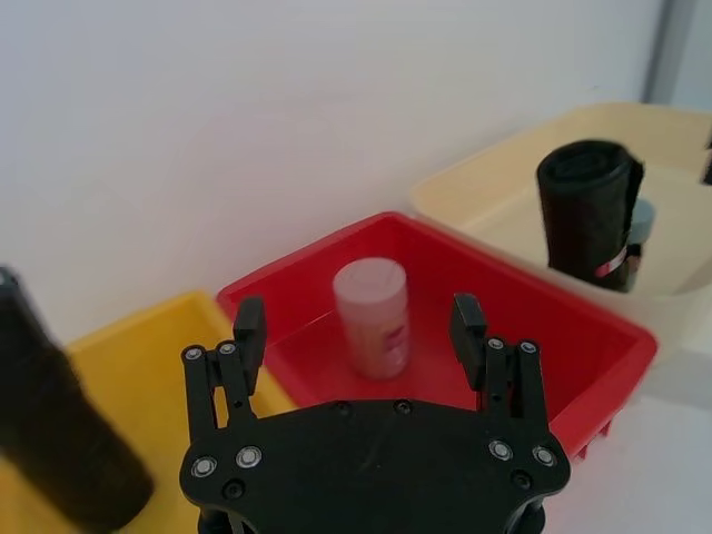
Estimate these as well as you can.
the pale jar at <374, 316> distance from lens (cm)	29
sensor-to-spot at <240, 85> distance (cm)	36
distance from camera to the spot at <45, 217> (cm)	30
